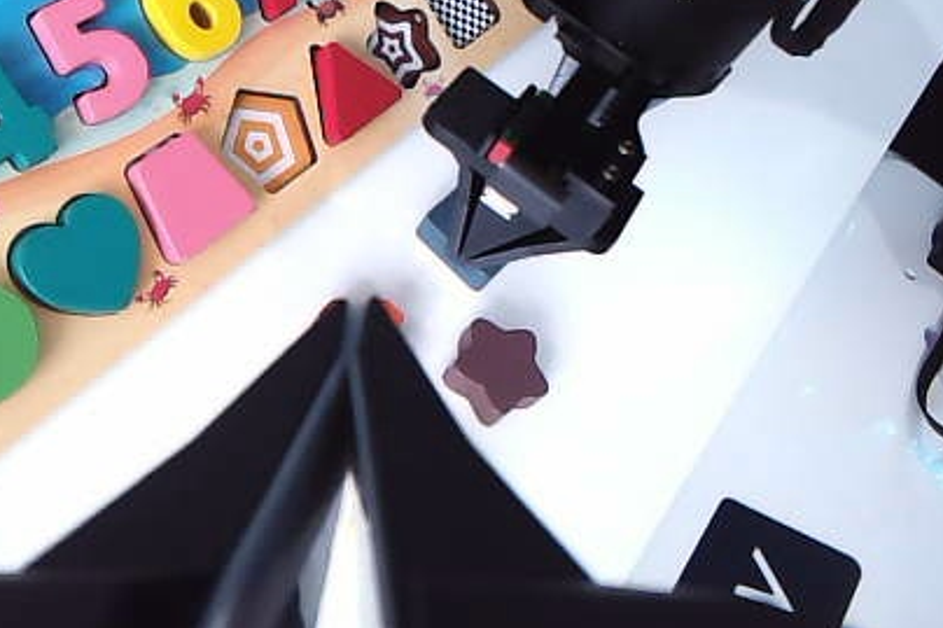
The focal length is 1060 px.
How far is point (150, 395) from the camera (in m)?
0.322
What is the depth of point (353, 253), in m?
0.379
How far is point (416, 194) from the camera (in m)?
0.405
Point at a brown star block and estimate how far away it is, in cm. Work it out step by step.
Position in the image: (493, 372)
Endpoints: (462, 330), (533, 405)
Size in pixels = sqrt((533 - 462)^2 + (405 - 330)^2) = 103 px
Real size: about 3.5 cm
Distance = focal length * real size / size in pixels = 1060 * 3.5 / 103 = 36.0 cm
